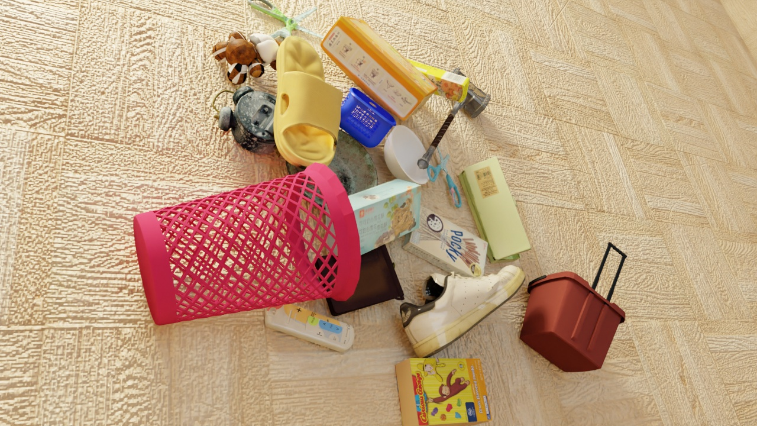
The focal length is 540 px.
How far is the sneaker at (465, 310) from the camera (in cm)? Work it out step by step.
Edges: (414, 352), (521, 268)
Real span parallel to the image plane ≈ 21.3 cm
Span in the image = √((521 − 414)² + (352 − 268)²) = 136 px
Distance from the camera = focal length × real span / span in the image = 540 × 21.3 / 136 = 84.6 cm
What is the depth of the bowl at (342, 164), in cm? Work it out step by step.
Edges: (289, 174), (350, 135)
Real span parallel to the image plane ≈ 11.4 cm
Span in the image = √((350 − 289)² + (174 − 135)²) = 72 px
Distance from the camera = focal length × real span / span in the image = 540 × 11.4 / 72 = 85.5 cm
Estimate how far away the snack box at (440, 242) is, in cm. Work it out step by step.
Edges: (407, 234), (484, 274)
Real span parallel to the image plane ≈ 14.5 cm
Span in the image = √((484 − 407)² + (274 − 234)²) = 87 px
Distance from the camera = focal length × real span / span in the image = 540 × 14.5 / 87 = 90.0 cm
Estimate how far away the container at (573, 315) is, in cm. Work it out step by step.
Edges: (610, 242), (565, 371)
Real span parallel to the image plane ≈ 23.7 cm
Span in the image = √((610 − 565)² + (371 − 242)²) = 137 px
Distance from the camera = focal length × real span / span in the image = 540 × 23.7 / 137 = 93.4 cm
